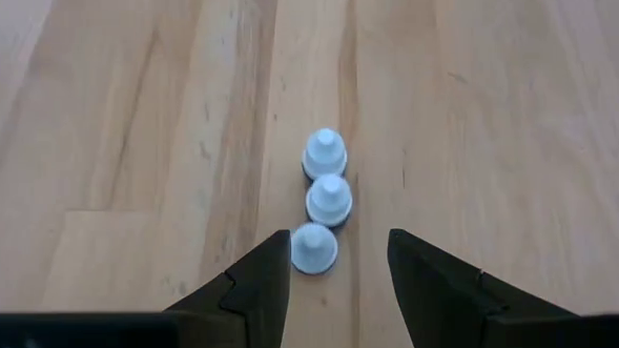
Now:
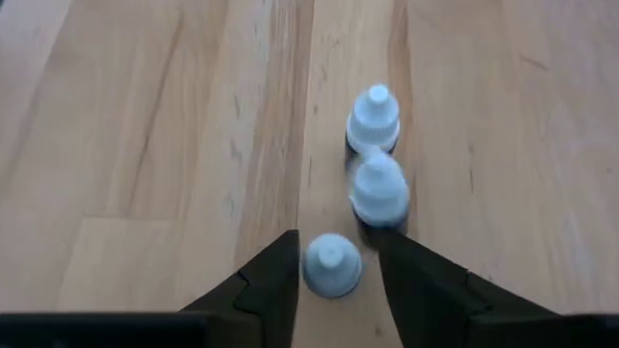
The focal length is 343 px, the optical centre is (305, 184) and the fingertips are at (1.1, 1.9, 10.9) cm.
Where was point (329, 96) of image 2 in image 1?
[287, 104]
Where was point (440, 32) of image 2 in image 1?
[384, 50]
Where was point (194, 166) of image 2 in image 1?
[169, 165]
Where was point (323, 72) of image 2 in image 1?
[282, 83]
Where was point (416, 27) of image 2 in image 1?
[364, 46]
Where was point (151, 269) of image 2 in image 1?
[131, 258]
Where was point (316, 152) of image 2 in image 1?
[275, 155]
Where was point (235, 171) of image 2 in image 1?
[205, 170]
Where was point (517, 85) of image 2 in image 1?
[443, 97]
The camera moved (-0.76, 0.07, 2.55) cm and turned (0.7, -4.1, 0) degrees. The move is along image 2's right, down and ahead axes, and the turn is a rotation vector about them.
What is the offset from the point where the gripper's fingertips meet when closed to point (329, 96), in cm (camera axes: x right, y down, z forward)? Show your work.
In image 1: (287, 104)
Lens distortion: small
With the camera's turn undone = (287, 104) rotated by (-0.7, 4.1, 0) degrees = (312, 109)
Disparity in x = 312 - 329 = -17 px
Pixels from centre = 312 - 305 = 7 px
Depth = (focal length * move right - pixels from centre * move ahead) / disparity = (343 * (-0.76) - 7 * 2.55) / (-17) = (-260.68 - 17.85) / (-17) = -278.53 / (-17) = 16.4 cm
Right of the camera = (x - centre x) * depth / focal length = (329 - 305) * 16.4 / 343 = 1.1 cm
Down from the camera = (y - centre y) * depth / focal length = (96 - 184) * 16.4 / 343 = -4.2 cm
From the fingertips = (right, down, depth) - fingertips = (1.1, -4.2, 16.4) - (1.1, 1.9, 10.9) = (0.0, -6.1, 5.5) cm
Is that point where the fingertips would close? no
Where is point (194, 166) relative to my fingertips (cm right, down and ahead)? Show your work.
In image 1: (169, 165)
Lens distortion: small
With the camera's turn undone = (169, 165) rotated by (-0.7, 4.1, 0) degrees = (197, 170)
Disparity in y = 170 - 166 = 4 px, too small to triangulate
Depth ~ 14.9 cm
Right of the camera = (x - centre x) * depth / focal length = (194 - 305) * 14.9 / 343 = -4.8 cm
Down from the camera = (y - centre y) * depth / focal length = (166 - 184) * 14.9 / 343 = -0.8 cm
From the fingertips = (right, down, depth) - fingertips = (-4.8, -0.8, 14.9) - (1.1, 1.9, 10.9) = (-5.9, -2.7, 4.0) cm
Is that point where the fingertips would close? no
